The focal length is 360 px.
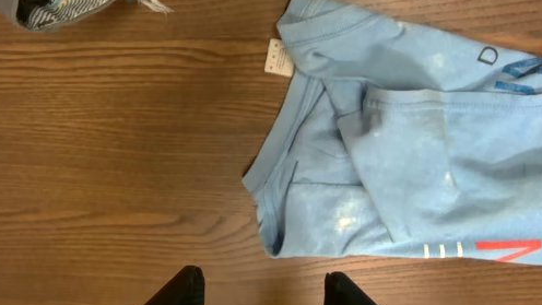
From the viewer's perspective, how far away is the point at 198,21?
28.0cm

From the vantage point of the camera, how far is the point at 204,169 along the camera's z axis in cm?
32.5

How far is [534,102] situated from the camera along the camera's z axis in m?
0.275

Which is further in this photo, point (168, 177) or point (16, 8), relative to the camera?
point (168, 177)

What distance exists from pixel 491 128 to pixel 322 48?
150 millimetres

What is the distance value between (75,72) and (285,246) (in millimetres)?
242

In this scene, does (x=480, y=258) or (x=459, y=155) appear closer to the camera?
(x=459, y=155)

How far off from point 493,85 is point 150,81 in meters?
0.276

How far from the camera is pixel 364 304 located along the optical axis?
0.238 feet

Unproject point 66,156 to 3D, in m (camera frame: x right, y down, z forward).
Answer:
(-0.194, 0.004, 0.332)

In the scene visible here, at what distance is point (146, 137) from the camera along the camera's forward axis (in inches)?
12.51

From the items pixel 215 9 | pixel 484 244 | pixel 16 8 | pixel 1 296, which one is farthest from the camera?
pixel 1 296

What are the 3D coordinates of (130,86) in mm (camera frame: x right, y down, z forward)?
(-120, -56, 303)

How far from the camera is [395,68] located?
28.0 cm

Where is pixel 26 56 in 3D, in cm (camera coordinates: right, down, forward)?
(-21.0, -8.2, 30.0)

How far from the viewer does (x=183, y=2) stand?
0.276 m

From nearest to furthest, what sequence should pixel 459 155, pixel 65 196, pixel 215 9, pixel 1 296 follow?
pixel 215 9
pixel 459 155
pixel 65 196
pixel 1 296

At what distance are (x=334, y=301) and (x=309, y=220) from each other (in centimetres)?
25.4

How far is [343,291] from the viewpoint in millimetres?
78

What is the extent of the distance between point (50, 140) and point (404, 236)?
0.339 m

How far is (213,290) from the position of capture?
0.374 metres

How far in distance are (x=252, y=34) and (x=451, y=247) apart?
0.259m
